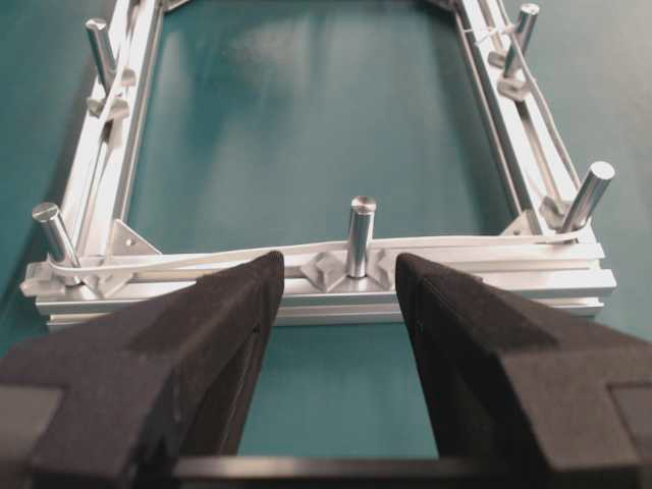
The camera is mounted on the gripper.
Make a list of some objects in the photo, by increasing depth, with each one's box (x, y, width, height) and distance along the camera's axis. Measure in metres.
- metal peg: [346, 196, 31, 82]; 0.305 m
- metal peg: [560, 161, 55, 72]; 0.317 m
- metal peg: [33, 202, 47, 83]; 0.319 m
- aluminum frame: [21, 0, 595, 329]; 0.337 m
- metal peg: [86, 18, 30, 76]; 0.389 m
- white elastic band: [98, 36, 31, 96]; 0.433 m
- white elastic band: [497, 0, 84, 188]; 0.434 m
- metal peg: [503, 3, 37, 74]; 0.449 m

